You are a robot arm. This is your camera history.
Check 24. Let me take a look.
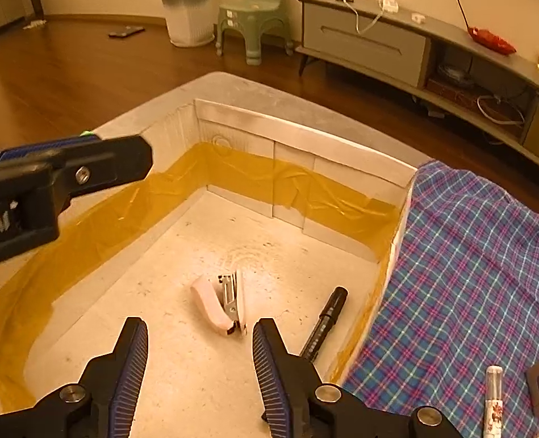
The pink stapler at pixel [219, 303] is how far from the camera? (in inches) approximately 11.9 in
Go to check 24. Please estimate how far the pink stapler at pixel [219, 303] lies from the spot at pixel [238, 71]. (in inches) approximately 68.3 in
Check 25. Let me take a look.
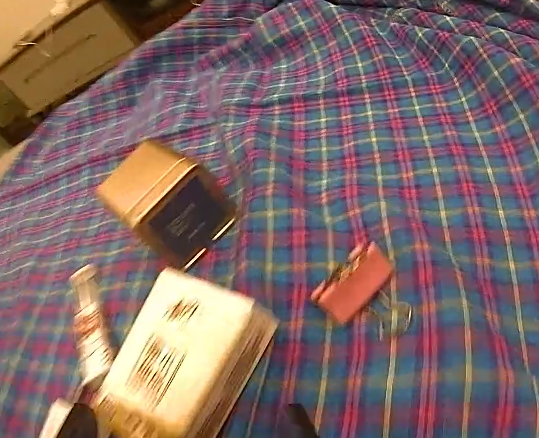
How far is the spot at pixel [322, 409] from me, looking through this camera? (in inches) approximately 5.4 in
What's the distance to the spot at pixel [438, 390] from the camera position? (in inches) approximately 4.6 in
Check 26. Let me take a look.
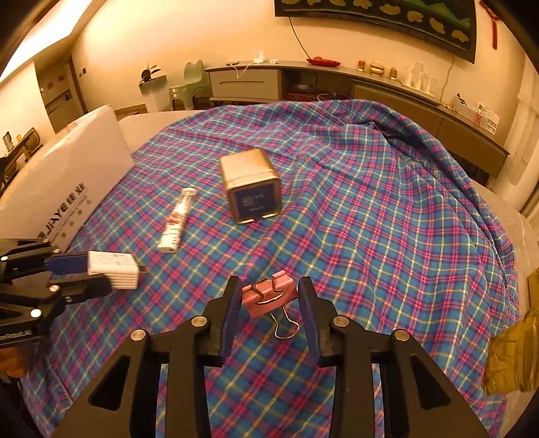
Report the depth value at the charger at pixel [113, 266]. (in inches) approximately 4.9 in
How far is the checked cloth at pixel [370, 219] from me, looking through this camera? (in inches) approximately 7.4 in
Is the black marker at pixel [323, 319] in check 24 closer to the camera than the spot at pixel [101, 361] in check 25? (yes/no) no
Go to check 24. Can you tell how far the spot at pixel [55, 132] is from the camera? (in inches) approximately 54.6 in
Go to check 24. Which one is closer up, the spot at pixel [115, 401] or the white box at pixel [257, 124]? the spot at pixel [115, 401]
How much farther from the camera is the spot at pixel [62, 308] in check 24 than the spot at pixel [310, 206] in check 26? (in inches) 3.3 in
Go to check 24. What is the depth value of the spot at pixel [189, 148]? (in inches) approximately 13.8 in
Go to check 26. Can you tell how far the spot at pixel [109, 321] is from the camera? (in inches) approximately 5.2 in
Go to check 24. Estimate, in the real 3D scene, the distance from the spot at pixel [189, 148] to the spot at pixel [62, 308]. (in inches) approximately 8.0 in
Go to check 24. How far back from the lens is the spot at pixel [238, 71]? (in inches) approximately 70.5 in
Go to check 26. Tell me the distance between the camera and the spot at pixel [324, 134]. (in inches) approximately 11.3 in
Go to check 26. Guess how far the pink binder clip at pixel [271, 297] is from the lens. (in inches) approximately 4.7 in
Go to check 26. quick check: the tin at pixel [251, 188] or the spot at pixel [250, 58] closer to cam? the tin at pixel [251, 188]
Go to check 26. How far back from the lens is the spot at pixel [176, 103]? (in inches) approximately 66.9 in
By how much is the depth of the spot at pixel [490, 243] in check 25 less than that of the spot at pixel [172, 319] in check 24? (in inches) 5.4 in
